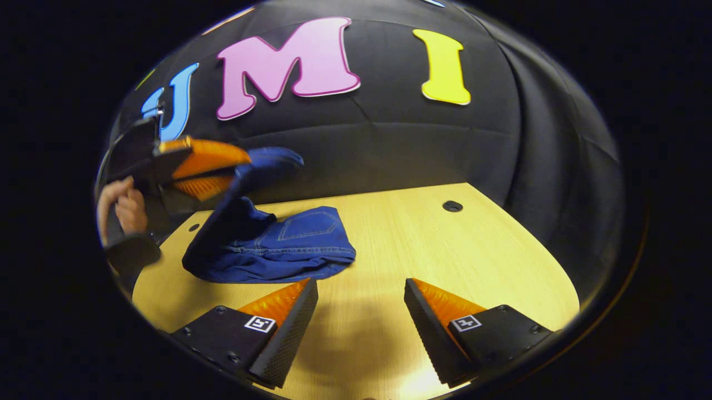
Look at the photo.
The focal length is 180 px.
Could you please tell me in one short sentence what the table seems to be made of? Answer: The table seems to be made of pale wood or a wood-look laminate.
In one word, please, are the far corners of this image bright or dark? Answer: Dark
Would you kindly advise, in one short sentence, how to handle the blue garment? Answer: Grip its free edge gently and fold it over slowly, smoothing out any creases.
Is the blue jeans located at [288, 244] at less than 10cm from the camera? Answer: no
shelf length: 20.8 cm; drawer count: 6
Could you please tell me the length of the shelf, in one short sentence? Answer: The shelf is 20.8 cm long.
